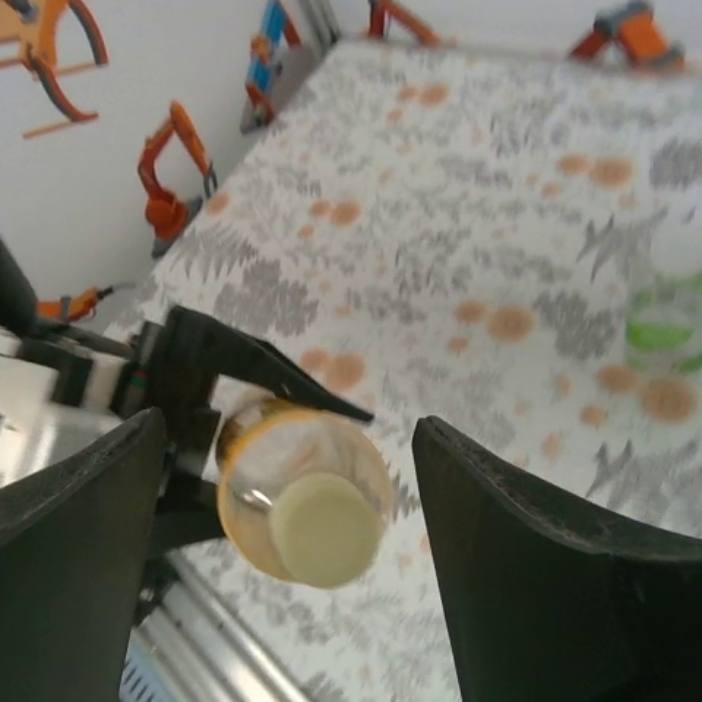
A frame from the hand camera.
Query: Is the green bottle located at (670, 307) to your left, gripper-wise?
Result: No.
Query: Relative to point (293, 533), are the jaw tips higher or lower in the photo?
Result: Higher.
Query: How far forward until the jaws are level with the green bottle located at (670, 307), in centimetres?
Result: Around 19.4 centimetres.
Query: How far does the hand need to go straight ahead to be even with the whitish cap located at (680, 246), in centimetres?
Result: Around 20.4 centimetres.
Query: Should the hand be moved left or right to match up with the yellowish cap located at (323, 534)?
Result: Right.
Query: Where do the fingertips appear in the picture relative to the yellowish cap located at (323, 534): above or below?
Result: Above.
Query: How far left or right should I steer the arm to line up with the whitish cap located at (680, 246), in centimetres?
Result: Right by 24.7 centimetres.
